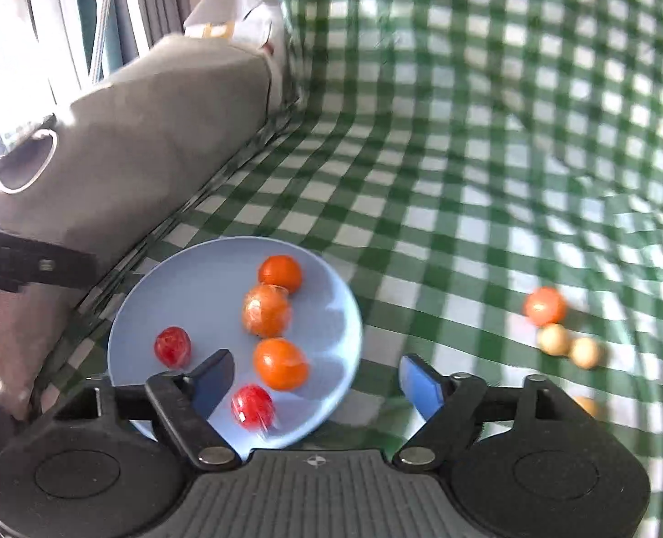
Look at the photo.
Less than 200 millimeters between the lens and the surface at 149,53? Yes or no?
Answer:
No
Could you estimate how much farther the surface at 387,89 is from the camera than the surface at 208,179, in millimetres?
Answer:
About 91 millimeters
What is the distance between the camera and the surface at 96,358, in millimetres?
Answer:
About 233 millimeters
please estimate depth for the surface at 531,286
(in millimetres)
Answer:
About 294 millimeters
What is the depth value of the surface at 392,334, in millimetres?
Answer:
About 263 millimeters
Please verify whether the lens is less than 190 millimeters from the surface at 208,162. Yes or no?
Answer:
No
